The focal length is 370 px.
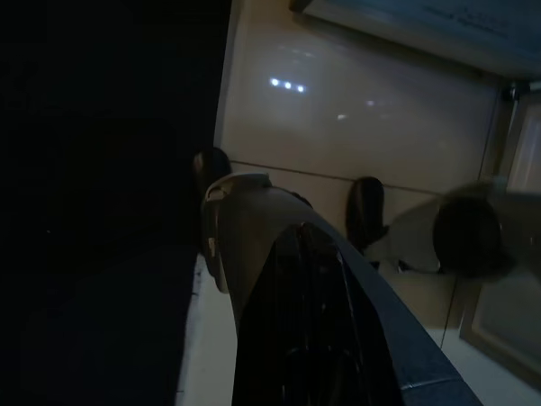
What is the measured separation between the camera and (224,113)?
24.16 inches

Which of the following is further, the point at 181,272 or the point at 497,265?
the point at 181,272

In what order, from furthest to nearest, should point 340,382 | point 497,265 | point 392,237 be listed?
point 392,237 > point 497,265 > point 340,382

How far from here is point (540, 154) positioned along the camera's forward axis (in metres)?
0.660

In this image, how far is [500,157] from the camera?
75.4cm

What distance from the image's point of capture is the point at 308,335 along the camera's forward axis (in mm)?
70

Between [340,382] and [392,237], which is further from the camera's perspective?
[392,237]

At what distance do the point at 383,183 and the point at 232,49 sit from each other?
1.220 ft

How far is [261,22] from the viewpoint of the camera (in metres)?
0.604

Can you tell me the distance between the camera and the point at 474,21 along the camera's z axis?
529mm

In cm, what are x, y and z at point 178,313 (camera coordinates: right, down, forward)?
(-15.7, 19.0, 63.1)

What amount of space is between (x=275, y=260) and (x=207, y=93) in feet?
1.808

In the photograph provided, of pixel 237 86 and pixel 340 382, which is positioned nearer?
pixel 340 382

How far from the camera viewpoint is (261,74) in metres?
0.619

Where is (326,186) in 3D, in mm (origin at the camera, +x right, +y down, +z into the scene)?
(104, -30, 681)

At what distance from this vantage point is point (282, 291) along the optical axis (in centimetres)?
7.8

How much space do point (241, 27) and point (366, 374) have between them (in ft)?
2.046

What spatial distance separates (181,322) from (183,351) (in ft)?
0.188

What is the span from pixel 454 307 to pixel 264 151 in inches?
21.25

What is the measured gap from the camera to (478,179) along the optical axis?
770mm

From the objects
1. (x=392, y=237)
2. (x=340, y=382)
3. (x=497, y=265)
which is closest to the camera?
(x=340, y=382)

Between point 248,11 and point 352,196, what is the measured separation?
368mm

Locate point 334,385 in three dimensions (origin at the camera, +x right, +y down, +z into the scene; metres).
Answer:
(0.011, 0.033, 0.065)
